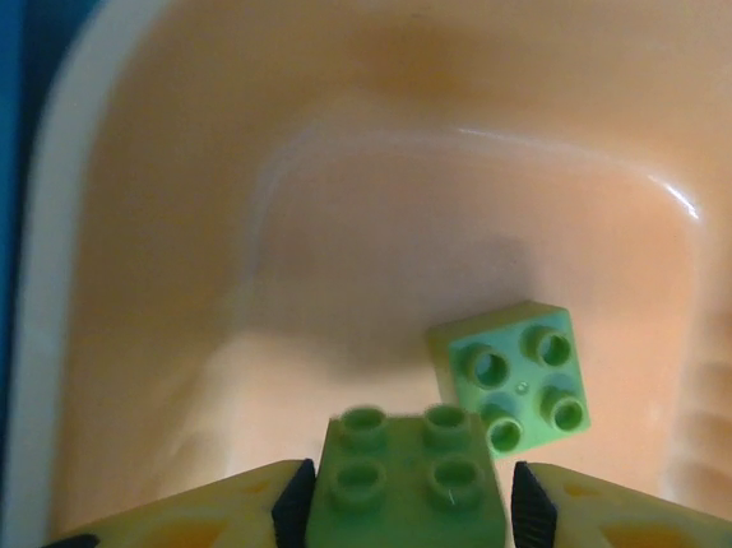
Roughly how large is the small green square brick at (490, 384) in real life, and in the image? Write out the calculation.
Physical size ≈ 3.5 cm
Edges: (443, 398), (578, 361)
Apparent size = √((578 − 443)² + (398 − 361)²) = 140 px
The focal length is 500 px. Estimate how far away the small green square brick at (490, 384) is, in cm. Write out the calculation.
Depth = focal length × physical size / apparent size = 500 × 3.5 / 140 = 12.5 cm
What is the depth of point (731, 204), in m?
0.135
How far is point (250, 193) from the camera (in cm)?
12.0
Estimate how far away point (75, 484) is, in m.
0.071
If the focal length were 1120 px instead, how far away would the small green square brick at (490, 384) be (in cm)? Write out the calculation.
Depth = focal length × physical size / apparent size = 1120 × 3.5 / 140 = 28.0 cm
